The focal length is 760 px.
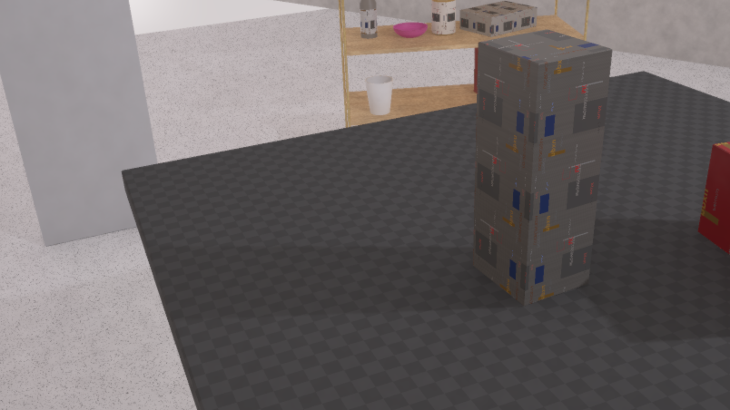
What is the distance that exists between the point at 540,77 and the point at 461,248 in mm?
221

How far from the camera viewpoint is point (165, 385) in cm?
164.4

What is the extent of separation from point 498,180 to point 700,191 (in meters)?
0.30

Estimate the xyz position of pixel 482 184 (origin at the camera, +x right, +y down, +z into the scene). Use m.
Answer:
(0.098, -0.017, 0.638)

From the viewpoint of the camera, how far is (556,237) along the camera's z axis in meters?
0.61

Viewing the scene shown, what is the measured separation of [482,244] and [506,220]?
0.05m

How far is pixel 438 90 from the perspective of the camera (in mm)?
2620

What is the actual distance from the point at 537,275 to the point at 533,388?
0.365 ft

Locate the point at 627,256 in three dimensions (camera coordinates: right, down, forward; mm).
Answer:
(237, 46, 690)

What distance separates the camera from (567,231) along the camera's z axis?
0.61 metres

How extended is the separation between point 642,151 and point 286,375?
543mm

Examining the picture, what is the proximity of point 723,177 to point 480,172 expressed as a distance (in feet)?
0.73

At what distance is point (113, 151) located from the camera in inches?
86.19

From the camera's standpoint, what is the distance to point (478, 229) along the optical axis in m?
0.66

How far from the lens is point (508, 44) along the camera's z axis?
1.909 feet

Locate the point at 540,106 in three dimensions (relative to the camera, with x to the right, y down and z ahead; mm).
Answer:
(127, -71, 550)

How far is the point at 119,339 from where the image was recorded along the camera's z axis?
1802mm

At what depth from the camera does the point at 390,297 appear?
2.118 ft
